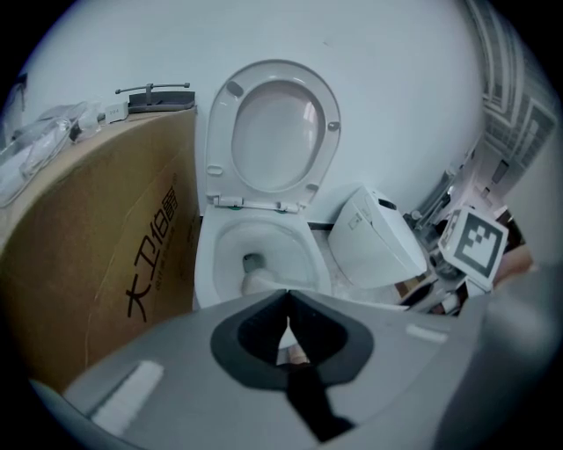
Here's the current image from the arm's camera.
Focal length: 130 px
(1) I need to know: is the spot at (179, 239) nearer the camera than the spot at (322, 235) is? (yes/no)
Solution: yes
(2) Find the depth of the spot at (298, 250). Reply in plain English.
Solution: The estimated depth of the spot at (298, 250) from the camera is 46.8 cm.
(3) What's the distance to the spot at (388, 170) from the camera position? Reply in plain English.
Solution: The estimated depth of the spot at (388, 170) from the camera is 82.9 cm.
(4) How far away does the spot at (259, 202) sit from the point where this was shot? Reply in plain English.
Solution: The range from the camera to the spot at (259, 202) is 44.7 cm.
